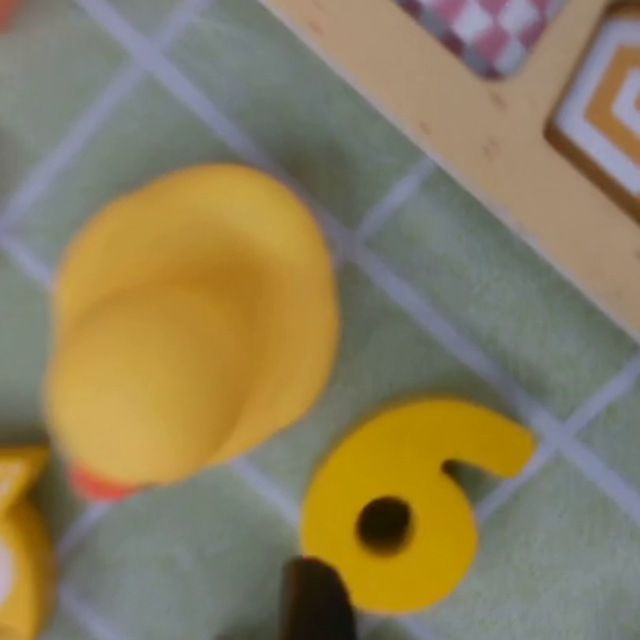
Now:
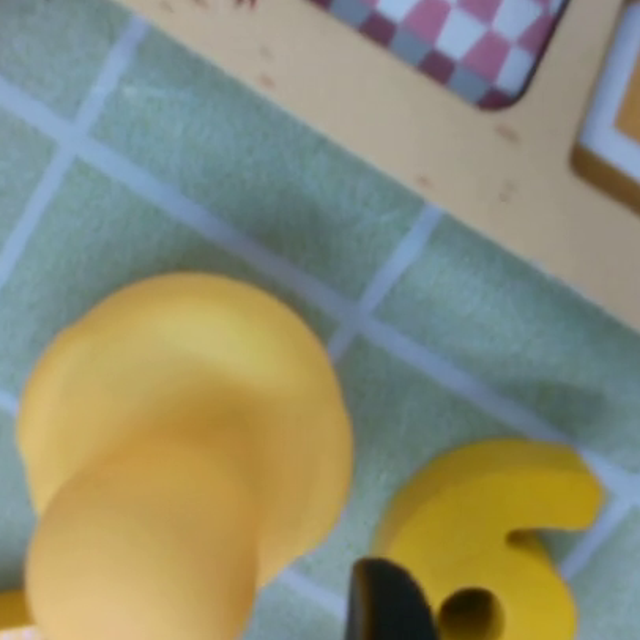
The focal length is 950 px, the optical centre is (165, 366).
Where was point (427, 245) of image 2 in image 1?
[419, 189]
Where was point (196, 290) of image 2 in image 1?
[227, 176]
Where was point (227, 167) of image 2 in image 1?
[267, 99]
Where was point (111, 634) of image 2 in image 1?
[109, 409]
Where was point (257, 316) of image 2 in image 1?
[274, 204]
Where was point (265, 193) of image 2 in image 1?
[295, 125]
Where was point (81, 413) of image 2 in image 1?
[111, 256]
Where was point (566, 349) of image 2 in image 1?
[523, 299]
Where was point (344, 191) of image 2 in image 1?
[359, 135]
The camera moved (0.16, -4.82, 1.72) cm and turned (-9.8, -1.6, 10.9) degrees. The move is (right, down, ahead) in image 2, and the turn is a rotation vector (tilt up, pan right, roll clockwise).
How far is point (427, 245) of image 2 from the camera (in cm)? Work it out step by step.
Match in image 1: (419, 189)
Lens distortion: small
Without the rotation = (419, 189) rotated by (9.8, 1.6, -10.9) degrees = (405, -39)
Shift in y = -39 - 245 = -284 px
Pixels from centre = -39 - 366 = -405 px
Depth = (focal length * move down - pixels from centre * move ahead) / shift = (950 * (-4.82) - (-405) * 1.72) / (-284) = (-4579 - (-696.6)) / (-284) = -3882.4 / (-284) = 13.7 cm
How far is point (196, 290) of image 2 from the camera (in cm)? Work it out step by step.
Match in image 1: (227, 176)
Lens distortion: small
Without the rotation = (227, 176) rotated by (9.8, 1.6, -10.9) degrees = (202, -12)
Shift in y = -12 - 290 = -302 px
Pixels from centre = -12 - 366 = -378 px
Depth = (focal length * move down - pixels from centre * move ahead) / shift = (950 * (-4.82) - (-378) * 1.72) / (-302) = (-4579 - (-650.16)) / (-302) = -3928.84 / (-302) = 13.0 cm
